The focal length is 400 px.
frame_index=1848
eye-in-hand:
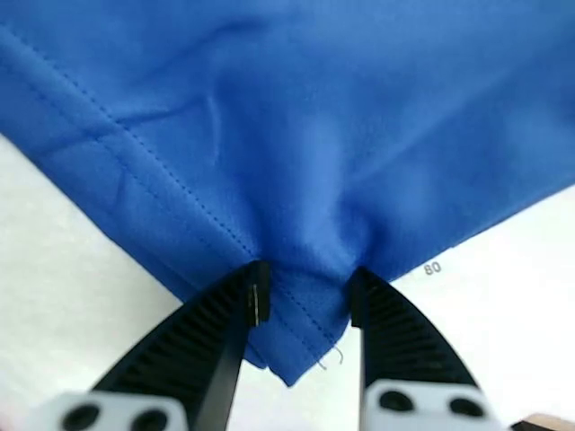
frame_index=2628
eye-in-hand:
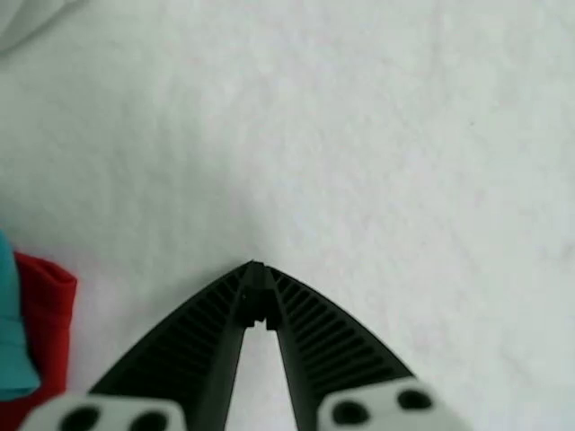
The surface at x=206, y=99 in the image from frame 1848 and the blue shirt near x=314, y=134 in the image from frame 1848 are 3.1 cm apart.
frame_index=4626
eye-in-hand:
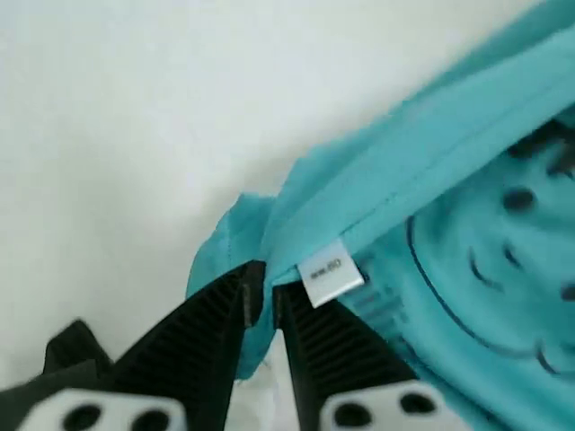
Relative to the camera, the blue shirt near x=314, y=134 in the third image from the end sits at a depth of 11.0 cm.
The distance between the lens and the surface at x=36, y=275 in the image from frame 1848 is 12.7 cm.
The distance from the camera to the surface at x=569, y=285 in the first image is 13.0 cm.
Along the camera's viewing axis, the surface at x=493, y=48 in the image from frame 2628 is 13.9 cm out.
